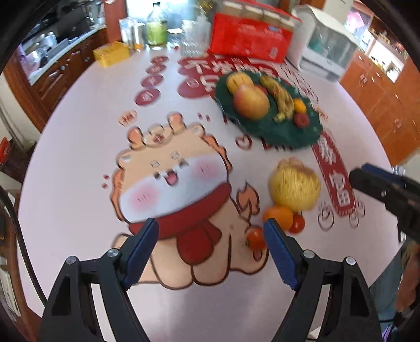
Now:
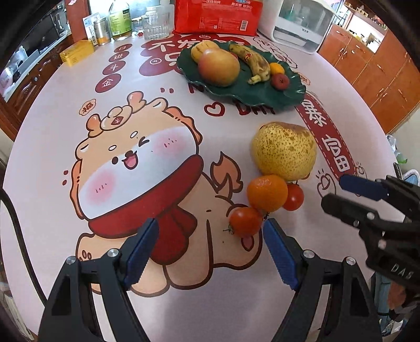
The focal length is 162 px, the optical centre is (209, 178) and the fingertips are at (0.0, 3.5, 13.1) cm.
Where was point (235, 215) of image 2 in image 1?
[251, 233]
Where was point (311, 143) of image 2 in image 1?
[316, 186]
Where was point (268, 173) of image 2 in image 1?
[280, 204]
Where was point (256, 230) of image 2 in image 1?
[265, 246]
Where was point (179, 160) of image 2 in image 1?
[213, 184]
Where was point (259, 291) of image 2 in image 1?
[263, 294]
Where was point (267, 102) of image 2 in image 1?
[287, 141]
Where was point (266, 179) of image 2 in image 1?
[279, 209]
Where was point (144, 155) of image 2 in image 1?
[183, 175]
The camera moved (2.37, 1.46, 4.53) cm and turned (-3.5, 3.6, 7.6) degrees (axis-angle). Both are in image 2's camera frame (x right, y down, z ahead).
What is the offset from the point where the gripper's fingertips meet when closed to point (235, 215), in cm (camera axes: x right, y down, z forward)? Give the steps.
Match in image 1: (251, 233)
Lens distortion: too large to triangulate
Depth ≈ 13.9 cm
Right of the camera = (x - centre x) * depth / focal length = (235 - 209) * 13.9 / 162 = 2.2 cm
Down from the camera = (y - centre y) * depth / focal length = (215 - 178) * 13.9 / 162 = 3.2 cm
Offset = (right, down, depth) - fingertips = (2.2, 3.2, 13.9) - (0.0, 3.5, 13.1) = (2.2, -0.3, 0.8) cm
Between the fingers? maybe
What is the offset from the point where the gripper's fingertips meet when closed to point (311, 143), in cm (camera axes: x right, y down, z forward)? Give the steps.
Match in image 1: (316, 186)
Lens distortion: too large to triangulate
Depth ≈ 12.9 cm
Right of the camera ≈ 9.7 cm
Down from the camera ≈ -3.3 cm
Offset = (right, down, depth) - fingertips = (9.7, -3.3, 12.9) - (0.0, 3.5, 13.1) = (9.7, -6.8, -0.2) cm
Between the fingers? no
